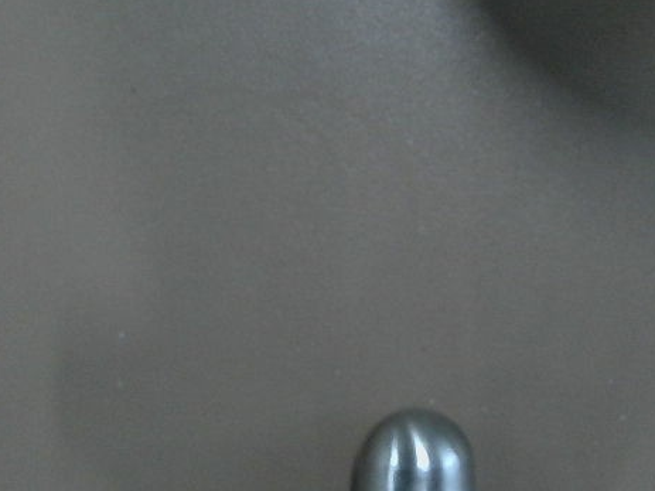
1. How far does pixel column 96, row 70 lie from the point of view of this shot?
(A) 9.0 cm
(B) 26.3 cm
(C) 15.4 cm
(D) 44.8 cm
C
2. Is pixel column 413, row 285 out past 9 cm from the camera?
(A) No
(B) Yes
B
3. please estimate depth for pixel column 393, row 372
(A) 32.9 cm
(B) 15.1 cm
B
